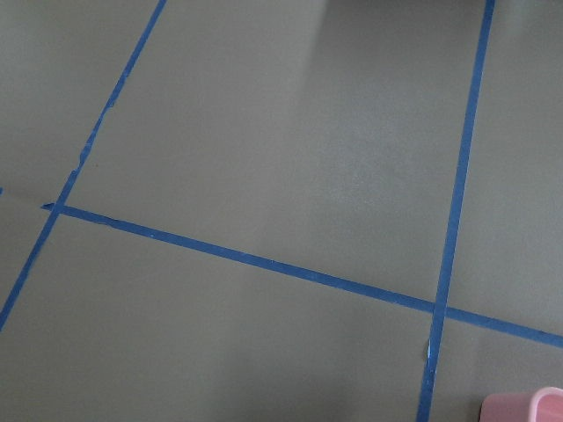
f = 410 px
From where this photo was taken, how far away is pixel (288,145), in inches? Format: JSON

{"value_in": 17.2}

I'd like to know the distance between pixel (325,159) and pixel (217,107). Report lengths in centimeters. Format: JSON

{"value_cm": 13.8}

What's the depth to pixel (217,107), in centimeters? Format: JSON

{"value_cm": 46.1}

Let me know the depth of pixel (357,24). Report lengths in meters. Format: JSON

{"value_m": 0.487}

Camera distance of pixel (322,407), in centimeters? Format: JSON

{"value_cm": 34.7}

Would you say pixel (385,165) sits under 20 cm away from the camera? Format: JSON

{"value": false}

